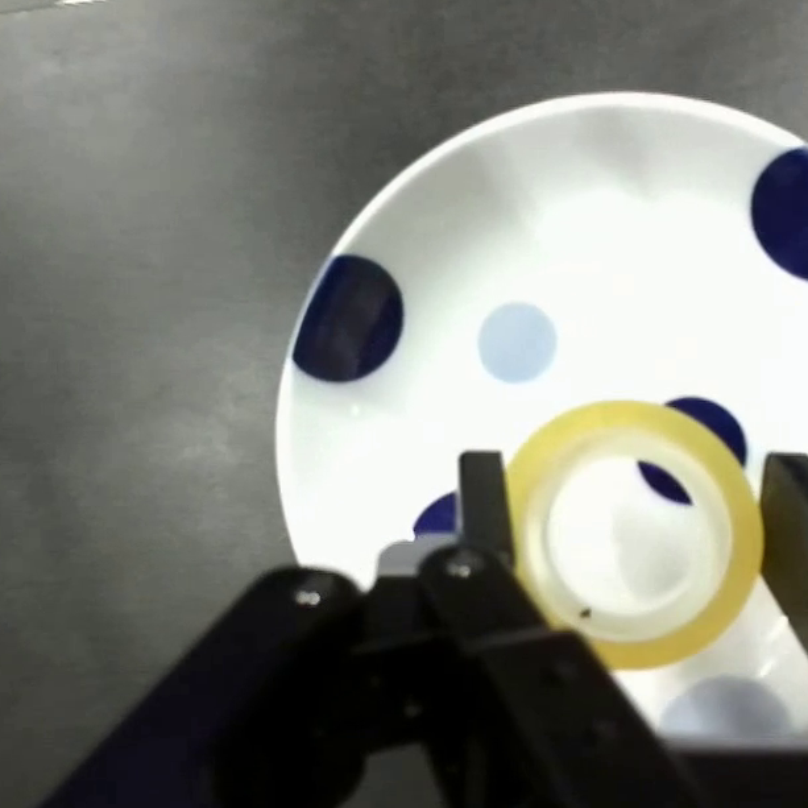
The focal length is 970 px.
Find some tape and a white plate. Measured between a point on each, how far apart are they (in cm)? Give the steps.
Tape: pixel (608, 429), depth ≈ 17.8 cm
White plate: pixel (620, 251), depth ≈ 21.1 cm
Difference in the image plane ≈ 3.9 cm
Depth difference = 21.1 − 17.8 = 3.3 cm
Total distance = √(difference in the image plane² + depth difference²) = √(3.9² + 3.3²) = 5.1 cm
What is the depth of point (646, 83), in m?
0.22
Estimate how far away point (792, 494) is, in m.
0.15
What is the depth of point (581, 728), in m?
0.09
